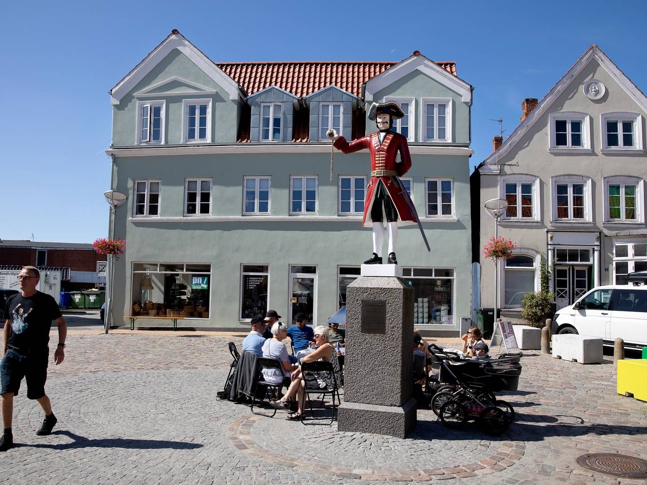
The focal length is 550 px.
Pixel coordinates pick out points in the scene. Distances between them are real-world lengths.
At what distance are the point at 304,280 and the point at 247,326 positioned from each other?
9.08 ft

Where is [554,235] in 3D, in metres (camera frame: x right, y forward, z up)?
(8.60, 20.47, 0.26)

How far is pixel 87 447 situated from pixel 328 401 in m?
4.04

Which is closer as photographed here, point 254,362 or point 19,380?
point 19,380

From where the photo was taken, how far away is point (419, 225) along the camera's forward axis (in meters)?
8.37

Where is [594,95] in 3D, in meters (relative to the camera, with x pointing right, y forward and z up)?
(10.41, 21.08, 5.65)

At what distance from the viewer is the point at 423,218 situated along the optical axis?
20156 mm

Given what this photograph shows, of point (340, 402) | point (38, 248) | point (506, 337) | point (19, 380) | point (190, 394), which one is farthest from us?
point (38, 248)

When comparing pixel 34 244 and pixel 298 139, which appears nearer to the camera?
pixel 298 139

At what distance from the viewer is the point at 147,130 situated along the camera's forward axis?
21.7 meters

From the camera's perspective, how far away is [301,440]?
21.5ft

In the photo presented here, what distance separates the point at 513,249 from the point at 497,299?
1.96 meters

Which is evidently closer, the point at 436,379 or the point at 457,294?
the point at 436,379

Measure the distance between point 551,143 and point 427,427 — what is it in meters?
16.8

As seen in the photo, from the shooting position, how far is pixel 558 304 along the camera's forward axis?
20.5 metres

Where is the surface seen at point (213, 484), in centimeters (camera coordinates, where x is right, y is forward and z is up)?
(-102, 512, -226)

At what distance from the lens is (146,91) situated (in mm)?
21781

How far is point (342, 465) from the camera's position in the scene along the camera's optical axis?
572 cm

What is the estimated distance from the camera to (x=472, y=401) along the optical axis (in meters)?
7.20

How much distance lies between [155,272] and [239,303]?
3.61m

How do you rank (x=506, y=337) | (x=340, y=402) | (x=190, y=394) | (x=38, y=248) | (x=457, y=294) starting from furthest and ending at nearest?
(x=38, y=248) → (x=457, y=294) → (x=506, y=337) → (x=190, y=394) → (x=340, y=402)

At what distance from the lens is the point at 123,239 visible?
21.4m

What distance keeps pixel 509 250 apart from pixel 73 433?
1489 centimetres
